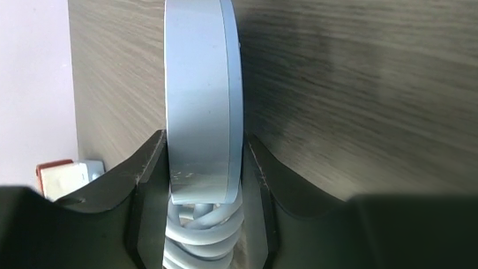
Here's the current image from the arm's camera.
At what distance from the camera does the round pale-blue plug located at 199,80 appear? Approximately 12.0 centimetres.
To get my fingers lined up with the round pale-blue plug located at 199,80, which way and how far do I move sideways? Looks like 0.2 centimetres left.
